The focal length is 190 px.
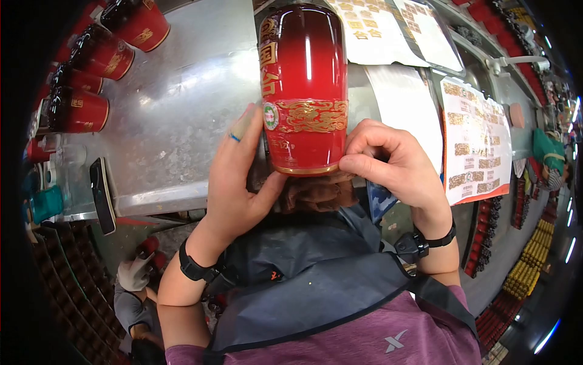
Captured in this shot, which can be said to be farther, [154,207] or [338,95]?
[154,207]

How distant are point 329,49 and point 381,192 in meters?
0.157

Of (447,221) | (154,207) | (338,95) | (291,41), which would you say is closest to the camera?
(291,41)

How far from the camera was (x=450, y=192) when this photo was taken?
0.313 m

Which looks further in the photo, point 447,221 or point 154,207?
point 154,207

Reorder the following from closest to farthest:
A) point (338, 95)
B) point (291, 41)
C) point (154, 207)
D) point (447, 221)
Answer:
point (291, 41) → point (338, 95) → point (447, 221) → point (154, 207)

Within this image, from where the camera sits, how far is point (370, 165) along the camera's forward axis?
17.4 centimetres

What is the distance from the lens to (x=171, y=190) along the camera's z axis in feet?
0.777

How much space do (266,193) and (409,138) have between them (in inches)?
6.27

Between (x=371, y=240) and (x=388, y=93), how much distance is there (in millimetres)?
280

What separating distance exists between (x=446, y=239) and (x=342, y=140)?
0.204 m

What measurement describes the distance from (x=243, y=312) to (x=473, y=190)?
543 millimetres

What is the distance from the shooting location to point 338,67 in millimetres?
146

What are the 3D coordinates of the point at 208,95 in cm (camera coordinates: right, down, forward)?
(-14.4, -13.1, 22.5)

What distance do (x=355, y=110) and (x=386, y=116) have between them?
0.056m

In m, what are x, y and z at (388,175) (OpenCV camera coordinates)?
(0.080, -0.009, 0.170)

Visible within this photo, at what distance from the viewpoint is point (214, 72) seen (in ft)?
0.731

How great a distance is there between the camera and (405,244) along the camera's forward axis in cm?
21.6

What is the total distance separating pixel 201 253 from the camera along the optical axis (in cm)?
20.9

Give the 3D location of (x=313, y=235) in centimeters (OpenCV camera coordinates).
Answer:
(1.0, 7.7, 27.9)

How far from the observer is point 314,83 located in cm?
14.8

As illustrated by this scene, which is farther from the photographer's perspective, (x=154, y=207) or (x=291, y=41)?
(x=154, y=207)

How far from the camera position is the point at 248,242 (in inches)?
10.84
